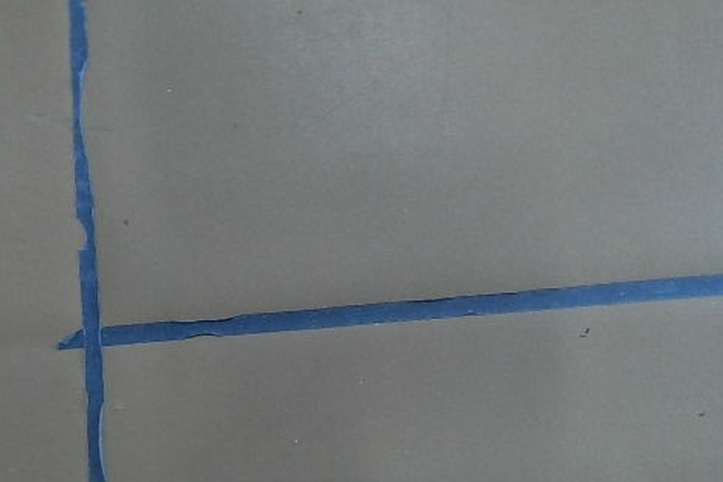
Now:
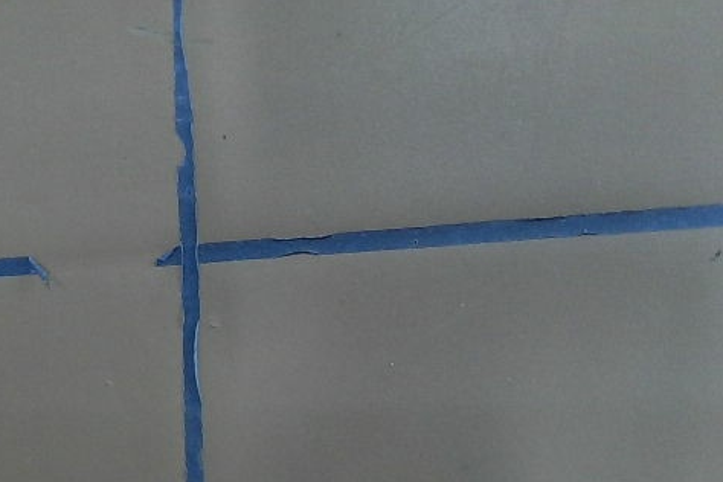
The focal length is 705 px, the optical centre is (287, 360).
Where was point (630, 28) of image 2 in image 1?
[500, 126]
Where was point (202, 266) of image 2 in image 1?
[105, 349]
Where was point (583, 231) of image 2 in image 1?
[468, 311]
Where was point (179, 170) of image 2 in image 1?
[80, 254]
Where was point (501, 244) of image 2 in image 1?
[394, 325]
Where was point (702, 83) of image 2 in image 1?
[565, 176]
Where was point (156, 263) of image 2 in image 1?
[58, 346]
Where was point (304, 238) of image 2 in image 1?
[207, 320]
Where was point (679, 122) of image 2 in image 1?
[547, 212]
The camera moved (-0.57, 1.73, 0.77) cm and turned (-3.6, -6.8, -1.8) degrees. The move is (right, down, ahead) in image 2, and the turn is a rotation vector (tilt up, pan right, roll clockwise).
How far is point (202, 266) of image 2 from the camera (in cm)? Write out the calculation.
Match in image 1: (105, 349)
Lens distortion: small
Without the rotation = (105, 349) rotated by (3.6, 6.8, 1.8) degrees = (193, 301)
Parallax in y = 301 - 266 = 35 px
Pixels from centre = 301 - 360 = -59 px
Depth = (focal length * move down - pixels from centre * move ahead) / parallax = (705 * 1.73 - (-59) * 0.77) / 35 = (1219.65 - (-45.43)) / 35 = 1265.08 / 35 = 36.1 cm
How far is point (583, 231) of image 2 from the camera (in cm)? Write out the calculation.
Match in image 1: (468, 311)
Lens distortion: small
Without the rotation = (468, 311) rotated by (3.6, 6.8, 1.8) degrees = (564, 271)
Parallax in y = 271 - 231 = 40 px
Pixels from centre = 271 - 360 = -89 px
Depth = (focal length * move down - pixels from centre * move ahead) / parallax = (705 * 1.73 - (-89) * 0.77) / 40 = (1219.65 - (-68.53)) / 40 = 1288.18 / 40 = 32.2 cm
